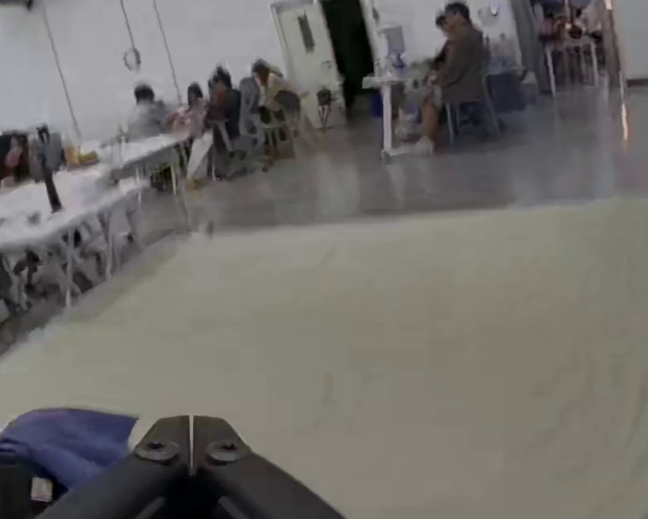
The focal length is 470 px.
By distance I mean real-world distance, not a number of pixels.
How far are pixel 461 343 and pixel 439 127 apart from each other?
4.090m

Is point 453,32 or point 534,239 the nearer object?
point 534,239

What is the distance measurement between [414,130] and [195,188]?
8.394 ft

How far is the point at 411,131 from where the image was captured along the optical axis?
4949 millimetres

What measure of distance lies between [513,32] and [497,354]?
266.24 inches

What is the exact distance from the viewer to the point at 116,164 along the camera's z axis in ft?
7.409

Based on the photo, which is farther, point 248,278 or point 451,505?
point 248,278

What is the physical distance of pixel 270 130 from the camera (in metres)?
5.579

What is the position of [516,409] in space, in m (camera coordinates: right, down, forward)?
(0.299, 0.223, 0.669)

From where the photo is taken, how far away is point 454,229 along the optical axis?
1.349 metres

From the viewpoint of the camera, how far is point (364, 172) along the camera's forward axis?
173.40 inches

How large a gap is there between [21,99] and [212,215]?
7.131 m

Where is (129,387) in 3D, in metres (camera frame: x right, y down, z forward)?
(-0.375, 0.264, 0.860)

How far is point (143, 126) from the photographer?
468.6 centimetres

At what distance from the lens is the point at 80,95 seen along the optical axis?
304.15 inches

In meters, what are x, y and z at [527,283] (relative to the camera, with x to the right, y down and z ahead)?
(0.447, 0.058, 0.989)

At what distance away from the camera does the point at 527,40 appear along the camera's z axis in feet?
20.046

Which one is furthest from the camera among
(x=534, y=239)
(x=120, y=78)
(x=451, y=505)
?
(x=120, y=78)

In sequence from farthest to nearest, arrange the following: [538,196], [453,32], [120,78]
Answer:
1. [120,78]
2. [453,32]
3. [538,196]

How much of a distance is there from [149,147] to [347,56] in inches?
196.78

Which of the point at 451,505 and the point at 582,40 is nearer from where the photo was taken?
the point at 451,505

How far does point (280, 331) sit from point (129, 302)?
0.522 metres

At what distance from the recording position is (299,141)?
6.001 meters
